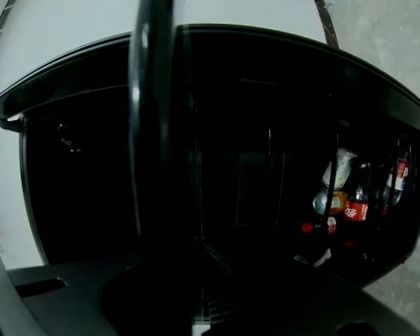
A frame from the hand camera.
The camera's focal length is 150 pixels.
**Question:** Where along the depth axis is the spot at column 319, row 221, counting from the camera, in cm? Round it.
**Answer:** 36 centimetres.

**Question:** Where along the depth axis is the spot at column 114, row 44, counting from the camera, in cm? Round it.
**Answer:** 8 centimetres.

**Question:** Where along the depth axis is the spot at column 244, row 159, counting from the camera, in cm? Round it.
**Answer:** 45 centimetres.

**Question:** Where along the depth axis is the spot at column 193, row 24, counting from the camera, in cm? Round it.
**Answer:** 9 centimetres.

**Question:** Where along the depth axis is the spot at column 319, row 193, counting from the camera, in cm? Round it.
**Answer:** 39 centimetres.

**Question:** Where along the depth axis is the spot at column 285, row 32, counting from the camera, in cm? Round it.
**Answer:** 9 centimetres.

